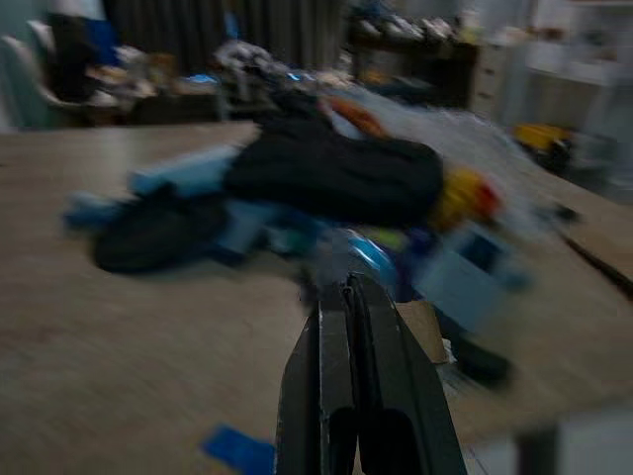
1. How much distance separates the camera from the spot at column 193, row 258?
32.5 cm
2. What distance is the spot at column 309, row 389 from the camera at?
7.2 cm
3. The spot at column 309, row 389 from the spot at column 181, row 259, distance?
27.3 cm
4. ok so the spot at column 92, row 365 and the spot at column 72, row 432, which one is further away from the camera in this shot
The spot at column 92, row 365
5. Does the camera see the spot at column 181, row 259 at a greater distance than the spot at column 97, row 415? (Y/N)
Y
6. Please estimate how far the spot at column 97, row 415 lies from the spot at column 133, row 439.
2.8 cm
